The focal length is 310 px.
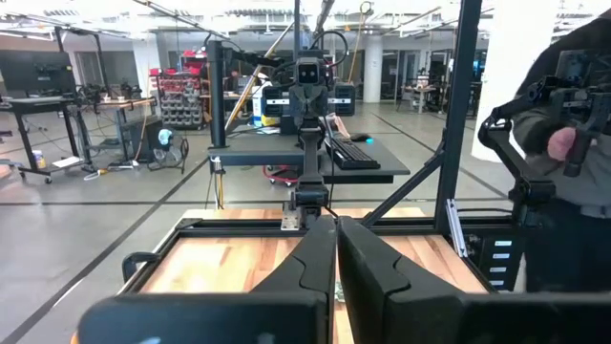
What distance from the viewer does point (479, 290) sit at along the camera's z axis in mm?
656

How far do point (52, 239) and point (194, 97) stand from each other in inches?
112.03

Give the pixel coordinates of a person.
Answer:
(561, 144)

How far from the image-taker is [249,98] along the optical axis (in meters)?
1.522

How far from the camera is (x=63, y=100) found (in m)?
3.770

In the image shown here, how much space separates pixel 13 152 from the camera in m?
4.109

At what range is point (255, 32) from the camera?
436.6 cm

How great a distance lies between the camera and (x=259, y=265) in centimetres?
74.5

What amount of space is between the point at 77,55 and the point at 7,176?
6.167 ft

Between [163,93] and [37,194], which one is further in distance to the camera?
[163,93]

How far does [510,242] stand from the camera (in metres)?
0.872

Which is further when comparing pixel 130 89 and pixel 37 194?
pixel 130 89

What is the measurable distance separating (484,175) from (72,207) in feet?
14.532

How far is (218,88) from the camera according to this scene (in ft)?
3.951

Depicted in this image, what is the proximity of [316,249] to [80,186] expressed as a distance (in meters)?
4.208

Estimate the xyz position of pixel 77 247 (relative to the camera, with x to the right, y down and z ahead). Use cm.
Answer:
(-179.4, 56.7, 238.2)

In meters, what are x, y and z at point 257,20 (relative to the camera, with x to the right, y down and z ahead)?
(-0.711, -2.157, 4.297)

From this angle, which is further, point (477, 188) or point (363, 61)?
point (363, 61)
